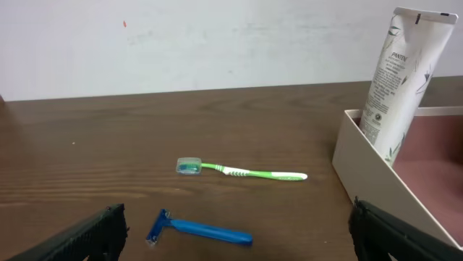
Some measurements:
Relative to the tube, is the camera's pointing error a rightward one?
no
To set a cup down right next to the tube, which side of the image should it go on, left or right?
right
